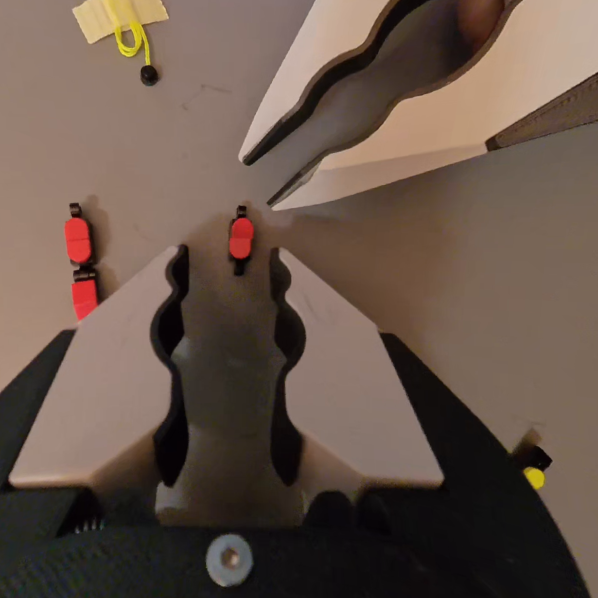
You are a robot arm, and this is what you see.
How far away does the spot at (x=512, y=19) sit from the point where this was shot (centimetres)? Approx. 10.5 centimetres
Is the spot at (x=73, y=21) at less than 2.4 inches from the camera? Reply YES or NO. NO
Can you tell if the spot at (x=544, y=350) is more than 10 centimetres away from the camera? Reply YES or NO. YES
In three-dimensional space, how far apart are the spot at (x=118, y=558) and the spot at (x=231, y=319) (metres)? Approx. 0.109 metres
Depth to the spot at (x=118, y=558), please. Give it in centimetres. Approx. 4.7 centimetres
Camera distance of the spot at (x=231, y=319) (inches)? Approx. 6.0 inches
